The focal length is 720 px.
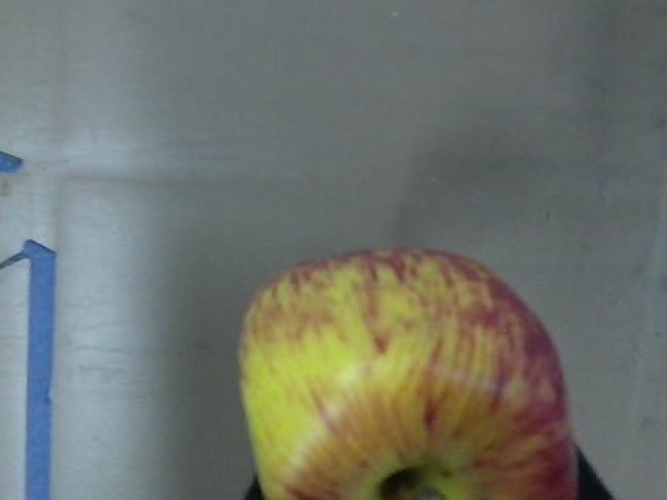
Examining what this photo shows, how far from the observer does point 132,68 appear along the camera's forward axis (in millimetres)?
257

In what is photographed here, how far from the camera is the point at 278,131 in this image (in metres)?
0.261

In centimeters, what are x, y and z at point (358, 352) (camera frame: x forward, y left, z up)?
(11.7, -0.4, -1.7)

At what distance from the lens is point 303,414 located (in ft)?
0.383

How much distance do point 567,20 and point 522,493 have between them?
7.42 inches

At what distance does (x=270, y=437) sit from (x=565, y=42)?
0.194 metres

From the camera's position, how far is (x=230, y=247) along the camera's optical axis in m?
0.270

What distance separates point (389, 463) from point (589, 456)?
200mm

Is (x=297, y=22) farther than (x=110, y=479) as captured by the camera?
No

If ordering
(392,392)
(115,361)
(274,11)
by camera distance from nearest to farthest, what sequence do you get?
(392,392) < (274,11) < (115,361)

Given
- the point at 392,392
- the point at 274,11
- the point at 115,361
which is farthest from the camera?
the point at 115,361

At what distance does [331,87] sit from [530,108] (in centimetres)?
7.3

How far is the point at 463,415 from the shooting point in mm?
115

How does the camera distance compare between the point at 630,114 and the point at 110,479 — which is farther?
the point at 110,479

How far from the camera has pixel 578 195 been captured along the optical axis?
0.872 ft

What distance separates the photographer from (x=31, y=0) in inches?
9.93

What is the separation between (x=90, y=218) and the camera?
0.268m

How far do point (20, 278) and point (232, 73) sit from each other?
110 millimetres

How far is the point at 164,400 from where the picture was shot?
28.2 cm

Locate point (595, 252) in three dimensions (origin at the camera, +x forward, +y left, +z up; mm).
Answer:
(270, -99, -1)

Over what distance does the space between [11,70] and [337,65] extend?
0.115 metres

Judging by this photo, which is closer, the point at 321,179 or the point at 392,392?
the point at 392,392

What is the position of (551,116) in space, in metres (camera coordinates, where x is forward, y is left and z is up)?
(0.260, -0.080, 0.049)
